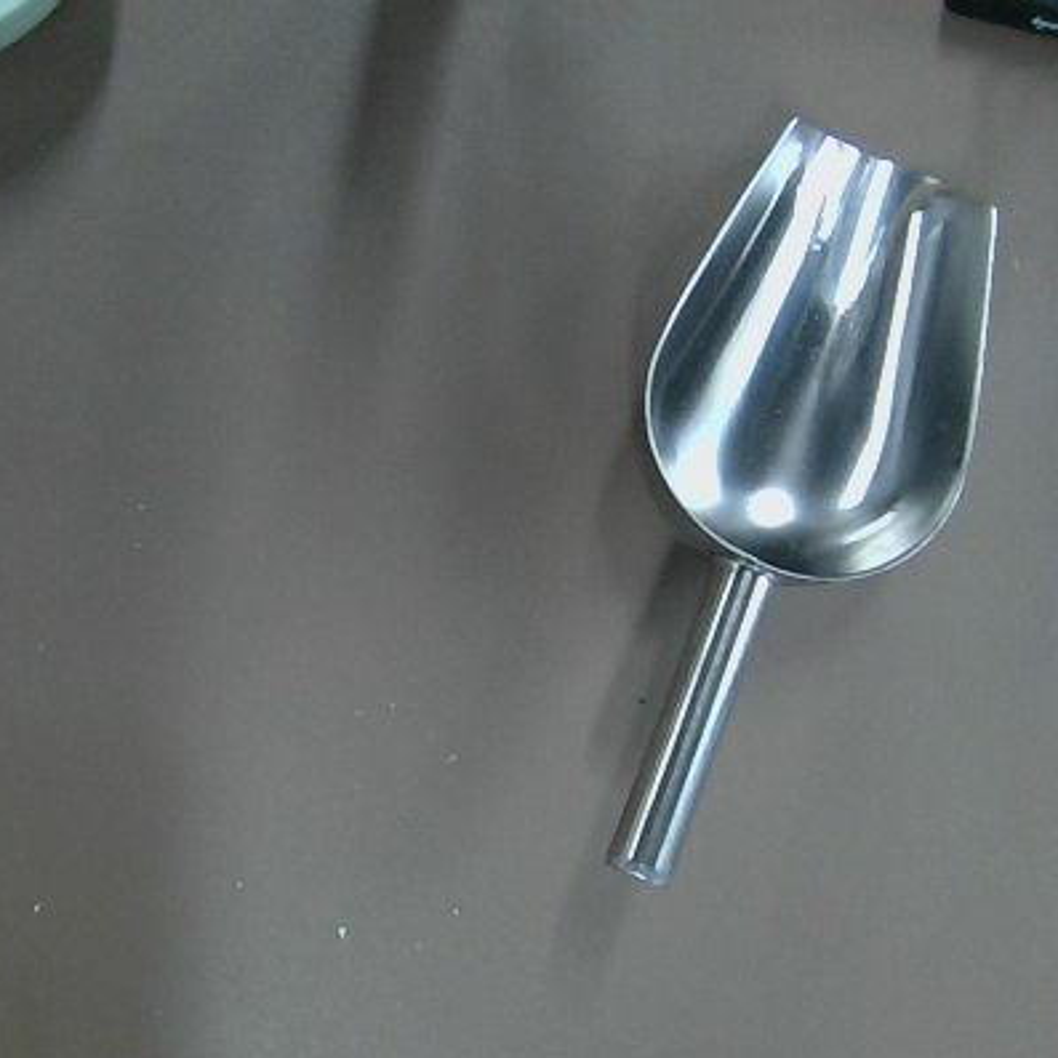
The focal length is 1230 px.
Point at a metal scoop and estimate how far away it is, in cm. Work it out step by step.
Pixel: (814, 385)
Edges: (617, 866), (913, 173)
Size in the image = sqrt((913 - 617)^2 + (866 - 173)^2) = 754 px
Physical size ≈ 23.2 cm
Distance from the camera = focal length * physical size / size in the image = 1230 * 23.2 / 754 = 37.8 cm
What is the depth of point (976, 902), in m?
0.401
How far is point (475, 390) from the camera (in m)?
0.389
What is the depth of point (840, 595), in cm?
39.6
